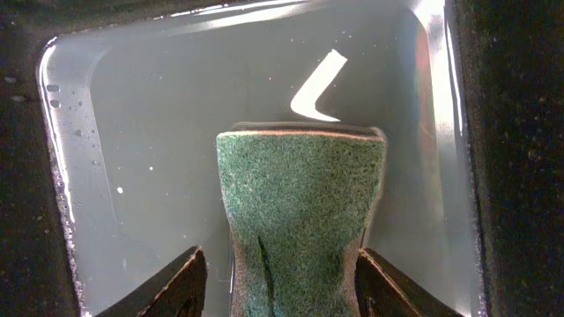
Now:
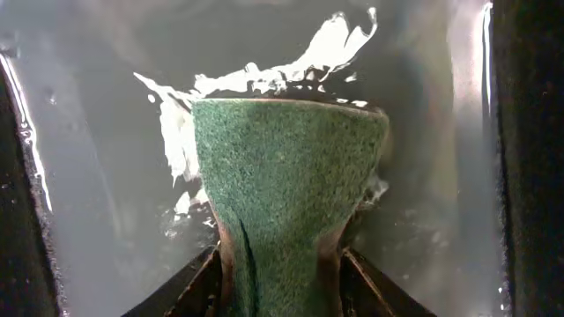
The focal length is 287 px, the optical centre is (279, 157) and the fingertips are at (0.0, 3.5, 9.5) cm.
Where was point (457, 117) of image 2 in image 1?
[438, 145]
